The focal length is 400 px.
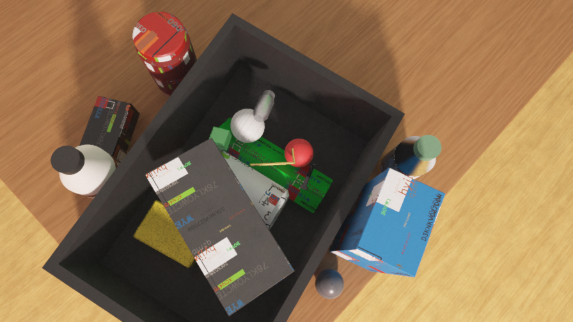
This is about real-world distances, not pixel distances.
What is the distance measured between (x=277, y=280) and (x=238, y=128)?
0.666ft

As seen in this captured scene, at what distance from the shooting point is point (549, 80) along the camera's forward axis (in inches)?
59.80

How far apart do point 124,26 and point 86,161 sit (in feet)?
0.972

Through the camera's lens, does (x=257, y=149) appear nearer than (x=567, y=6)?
Yes

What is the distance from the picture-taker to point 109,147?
553 millimetres

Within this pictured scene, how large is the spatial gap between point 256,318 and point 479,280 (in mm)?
1053

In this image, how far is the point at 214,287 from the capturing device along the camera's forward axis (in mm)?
423

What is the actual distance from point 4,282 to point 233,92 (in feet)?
3.673

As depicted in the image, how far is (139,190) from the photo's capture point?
1.761ft

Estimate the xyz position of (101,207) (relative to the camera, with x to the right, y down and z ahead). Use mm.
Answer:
(-213, 53, 461)

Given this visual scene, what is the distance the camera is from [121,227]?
555 mm

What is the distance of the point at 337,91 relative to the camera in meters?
0.527

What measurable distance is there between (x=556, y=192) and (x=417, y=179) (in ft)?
3.630

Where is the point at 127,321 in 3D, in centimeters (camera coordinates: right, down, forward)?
(-17.2, 17.3, 43.2)

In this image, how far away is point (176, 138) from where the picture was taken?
0.555 metres

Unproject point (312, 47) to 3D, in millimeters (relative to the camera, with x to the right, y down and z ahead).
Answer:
(42, -186, 654)

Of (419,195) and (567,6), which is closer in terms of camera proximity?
(419,195)

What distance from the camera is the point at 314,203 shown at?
55.2 centimetres

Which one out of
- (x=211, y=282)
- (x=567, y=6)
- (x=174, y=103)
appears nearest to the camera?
(x=211, y=282)

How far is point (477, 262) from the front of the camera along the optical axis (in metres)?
1.342

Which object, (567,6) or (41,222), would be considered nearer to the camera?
(41,222)

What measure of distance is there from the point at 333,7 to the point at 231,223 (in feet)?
1.398

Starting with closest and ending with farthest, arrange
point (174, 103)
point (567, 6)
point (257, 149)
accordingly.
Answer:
point (174, 103)
point (257, 149)
point (567, 6)
